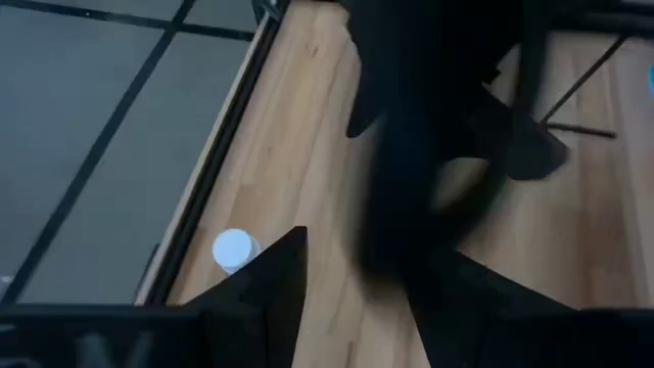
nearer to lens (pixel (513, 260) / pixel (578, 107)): Pixel (513, 260).
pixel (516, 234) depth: 45 centimetres.
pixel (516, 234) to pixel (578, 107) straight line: 25 centimetres.
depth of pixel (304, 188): 49 centimetres.
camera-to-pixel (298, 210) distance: 48 centimetres.
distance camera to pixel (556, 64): 56 centimetres.
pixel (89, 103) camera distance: 175 centimetres.
